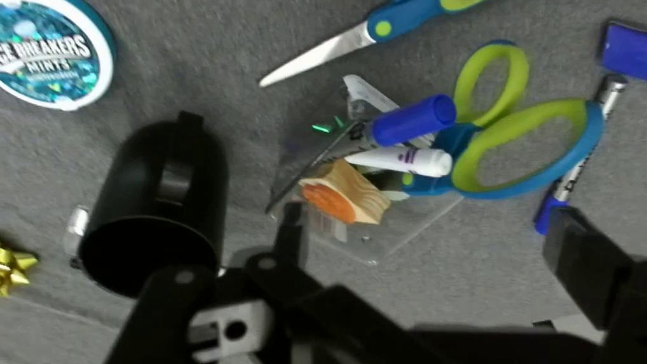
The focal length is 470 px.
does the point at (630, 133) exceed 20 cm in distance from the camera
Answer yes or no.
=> Yes
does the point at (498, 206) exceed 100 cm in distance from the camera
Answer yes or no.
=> No
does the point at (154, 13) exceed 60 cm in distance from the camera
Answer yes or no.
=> No
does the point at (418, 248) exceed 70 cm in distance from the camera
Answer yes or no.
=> No
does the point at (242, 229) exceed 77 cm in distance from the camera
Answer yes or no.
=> No
